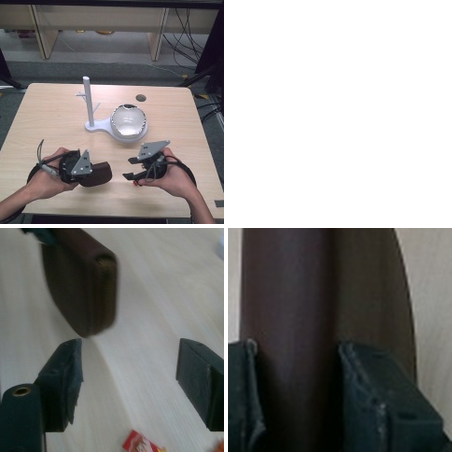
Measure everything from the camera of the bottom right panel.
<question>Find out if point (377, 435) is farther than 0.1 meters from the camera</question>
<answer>No.</answer>
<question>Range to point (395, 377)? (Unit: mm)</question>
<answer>86</answer>
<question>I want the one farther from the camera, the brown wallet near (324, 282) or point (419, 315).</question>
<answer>point (419, 315)</answer>
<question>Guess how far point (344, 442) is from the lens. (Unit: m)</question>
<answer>0.091</answer>
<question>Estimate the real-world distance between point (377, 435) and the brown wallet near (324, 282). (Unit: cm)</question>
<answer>3.0</answer>
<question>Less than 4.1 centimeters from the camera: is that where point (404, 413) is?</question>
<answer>No.</answer>
